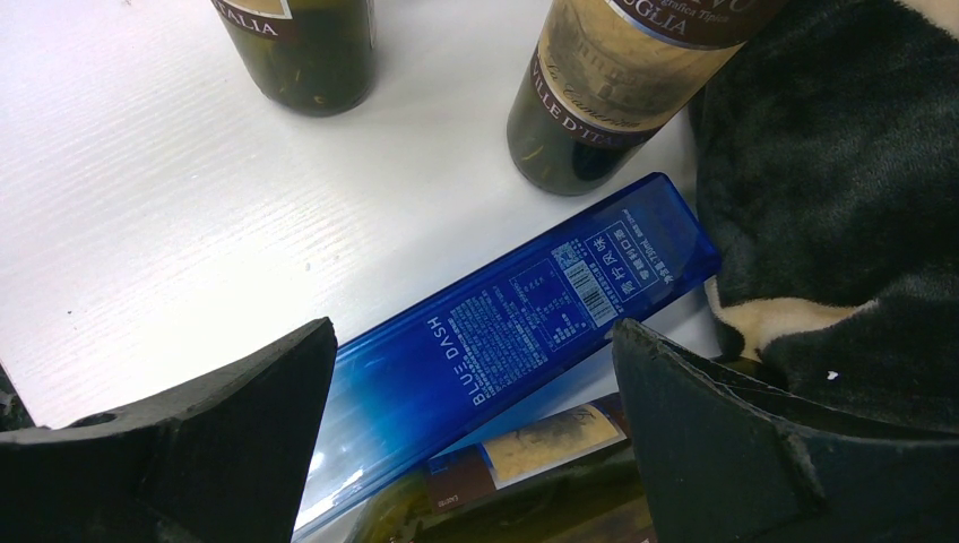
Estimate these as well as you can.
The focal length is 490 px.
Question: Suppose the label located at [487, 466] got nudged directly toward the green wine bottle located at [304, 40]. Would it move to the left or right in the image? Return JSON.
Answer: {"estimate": "left"}

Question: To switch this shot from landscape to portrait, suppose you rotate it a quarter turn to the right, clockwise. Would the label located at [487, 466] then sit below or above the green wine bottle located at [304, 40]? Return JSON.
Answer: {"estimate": "below"}

